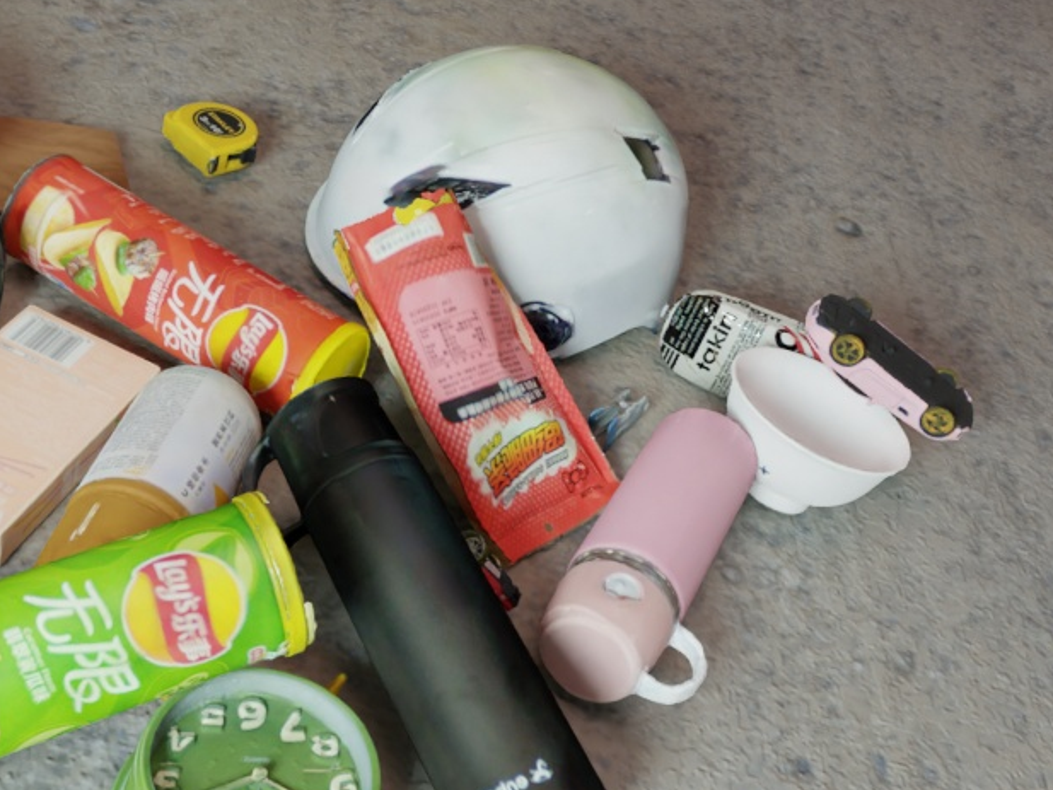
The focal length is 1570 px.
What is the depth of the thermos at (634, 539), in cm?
83.9
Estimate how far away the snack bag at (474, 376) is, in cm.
88.1
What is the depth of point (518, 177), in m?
0.949
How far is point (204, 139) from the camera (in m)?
1.042
